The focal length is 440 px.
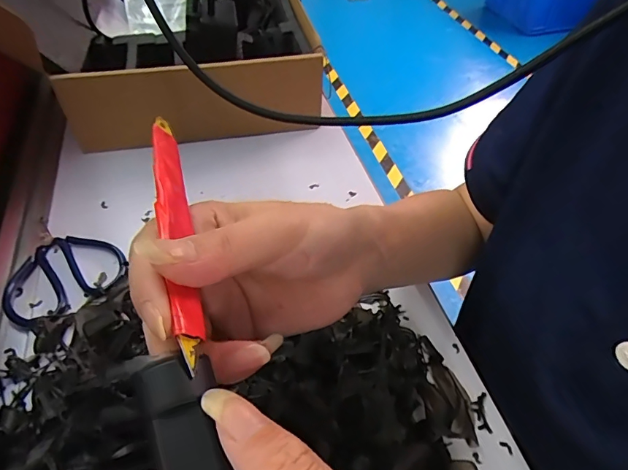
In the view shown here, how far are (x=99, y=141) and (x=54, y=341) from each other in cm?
22.9

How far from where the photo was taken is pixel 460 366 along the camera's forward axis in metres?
0.312

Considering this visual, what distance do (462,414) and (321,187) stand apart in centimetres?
24.0

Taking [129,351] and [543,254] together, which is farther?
[129,351]

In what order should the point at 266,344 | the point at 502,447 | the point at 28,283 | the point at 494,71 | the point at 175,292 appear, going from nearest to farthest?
1. the point at 175,292
2. the point at 266,344
3. the point at 502,447
4. the point at 28,283
5. the point at 494,71

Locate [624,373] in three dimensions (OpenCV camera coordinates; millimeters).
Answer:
(129, 58, 185)

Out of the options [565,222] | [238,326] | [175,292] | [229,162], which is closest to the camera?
[175,292]

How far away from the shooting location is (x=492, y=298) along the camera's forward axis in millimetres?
305

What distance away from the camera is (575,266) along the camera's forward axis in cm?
22.3

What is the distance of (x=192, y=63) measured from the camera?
0.847 ft

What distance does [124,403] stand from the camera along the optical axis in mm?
212

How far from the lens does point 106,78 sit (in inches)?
16.12

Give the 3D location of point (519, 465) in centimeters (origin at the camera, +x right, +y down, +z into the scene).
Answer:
(12.3, 13.8, 26.6)

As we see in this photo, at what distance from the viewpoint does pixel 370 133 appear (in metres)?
1.764

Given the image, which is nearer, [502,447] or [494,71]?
[502,447]

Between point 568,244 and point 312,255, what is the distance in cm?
14.4

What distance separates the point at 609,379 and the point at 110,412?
227 millimetres

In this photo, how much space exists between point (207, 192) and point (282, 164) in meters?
0.078

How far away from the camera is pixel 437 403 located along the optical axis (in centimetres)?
26.7

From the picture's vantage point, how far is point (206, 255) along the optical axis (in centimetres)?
14.6

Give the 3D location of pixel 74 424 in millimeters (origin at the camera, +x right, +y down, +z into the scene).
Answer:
(-112, 89, 208)

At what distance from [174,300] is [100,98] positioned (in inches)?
14.07
